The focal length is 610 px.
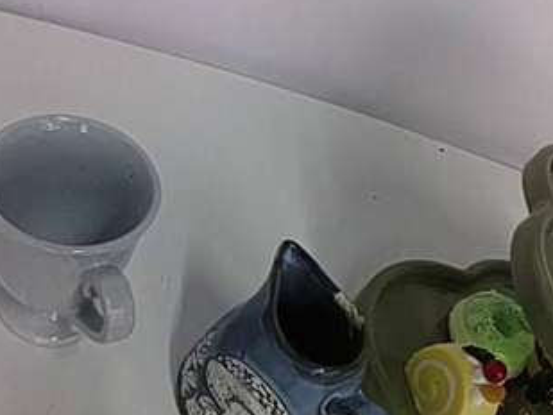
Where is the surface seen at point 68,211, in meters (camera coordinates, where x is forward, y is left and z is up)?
(0.311, 0.110, -0.001)

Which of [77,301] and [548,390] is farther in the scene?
[548,390]

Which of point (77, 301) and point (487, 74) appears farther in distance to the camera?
point (487, 74)

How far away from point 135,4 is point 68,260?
0.346 meters

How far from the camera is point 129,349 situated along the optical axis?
32.7 cm

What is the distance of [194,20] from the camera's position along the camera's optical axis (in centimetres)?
53.4

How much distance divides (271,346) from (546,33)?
44.7 centimetres

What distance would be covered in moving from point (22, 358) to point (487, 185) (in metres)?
0.476

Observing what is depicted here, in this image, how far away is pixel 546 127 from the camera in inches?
24.59

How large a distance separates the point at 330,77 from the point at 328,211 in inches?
6.63

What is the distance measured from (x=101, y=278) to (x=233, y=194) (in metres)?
0.204

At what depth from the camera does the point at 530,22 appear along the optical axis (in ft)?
1.744

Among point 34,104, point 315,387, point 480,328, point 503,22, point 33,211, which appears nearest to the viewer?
point 315,387

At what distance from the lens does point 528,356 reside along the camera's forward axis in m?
0.415

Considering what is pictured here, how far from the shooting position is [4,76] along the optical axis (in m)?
0.440

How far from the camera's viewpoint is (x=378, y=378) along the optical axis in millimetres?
364

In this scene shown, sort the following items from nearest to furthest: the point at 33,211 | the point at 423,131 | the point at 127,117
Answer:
the point at 33,211
the point at 127,117
the point at 423,131

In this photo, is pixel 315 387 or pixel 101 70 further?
pixel 101 70

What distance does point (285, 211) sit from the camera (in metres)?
0.454

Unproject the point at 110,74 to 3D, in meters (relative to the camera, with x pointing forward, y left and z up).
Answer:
(0.489, 0.139, 0.112)

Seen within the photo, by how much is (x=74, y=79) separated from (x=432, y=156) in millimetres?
346

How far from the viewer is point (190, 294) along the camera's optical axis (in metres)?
0.370

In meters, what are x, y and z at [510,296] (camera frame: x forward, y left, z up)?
(0.458, -0.187, -0.069)
